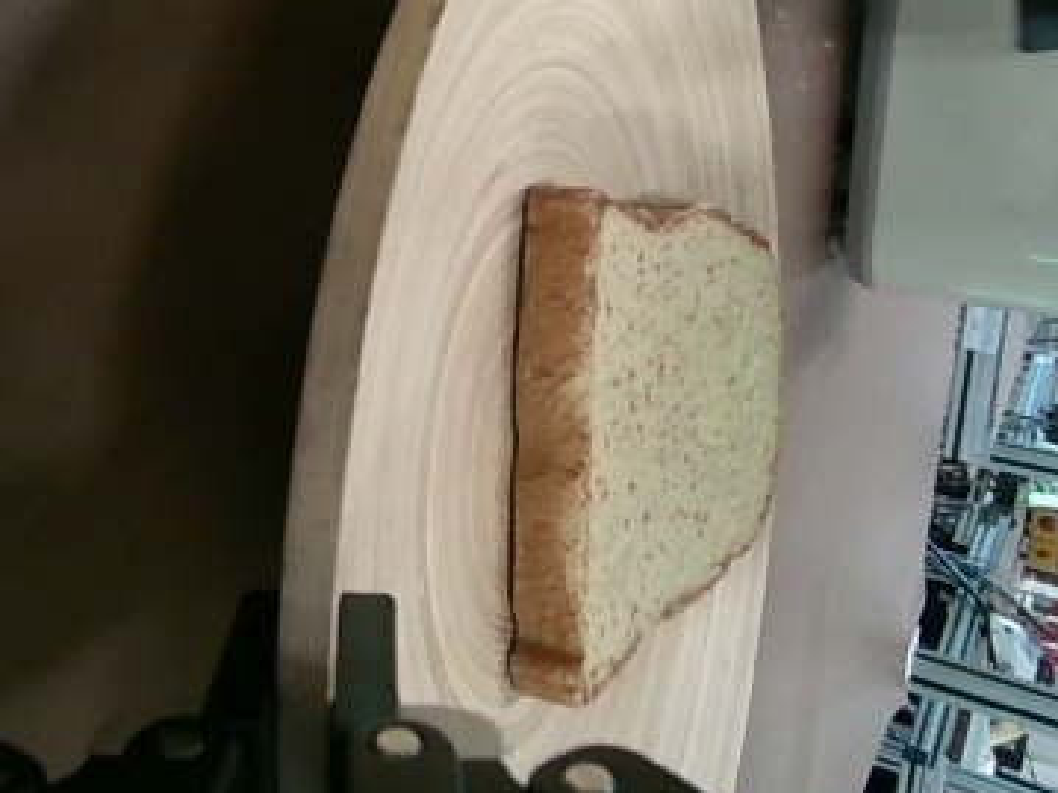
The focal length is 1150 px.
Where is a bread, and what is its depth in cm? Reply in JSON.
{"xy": [649, 319], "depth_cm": 25.0}
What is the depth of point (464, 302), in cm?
22.0
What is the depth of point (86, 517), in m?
0.180
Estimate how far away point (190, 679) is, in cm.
20.8
